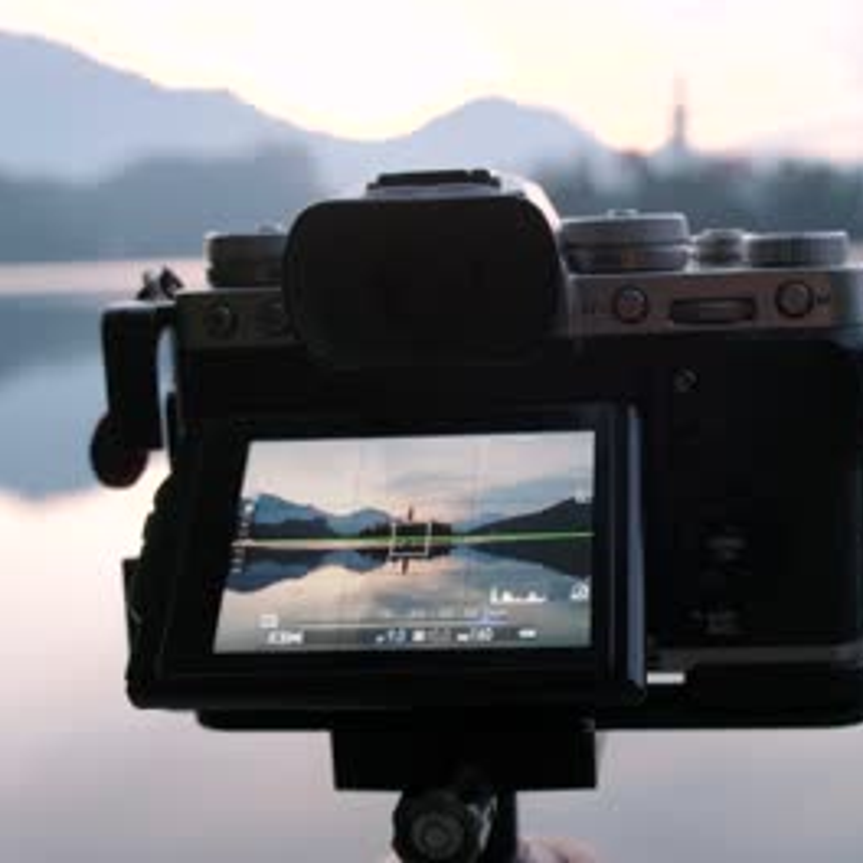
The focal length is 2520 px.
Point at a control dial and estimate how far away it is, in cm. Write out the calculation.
Position in the image: (626, 243)
Endpoints: (560, 243), (691, 240)
Apparent span = √((691 - 560)² + (243 - 240)²) = 131 px
Physical span ≈ 2.3 cm
Depth = focal length · physical span / apparent span = 2520 · 2.3 / 131 = 44.2 cm
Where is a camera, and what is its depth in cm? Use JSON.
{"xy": [505, 472], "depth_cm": 43.3}
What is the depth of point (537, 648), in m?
0.418
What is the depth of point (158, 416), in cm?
46.9
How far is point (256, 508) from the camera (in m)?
0.433
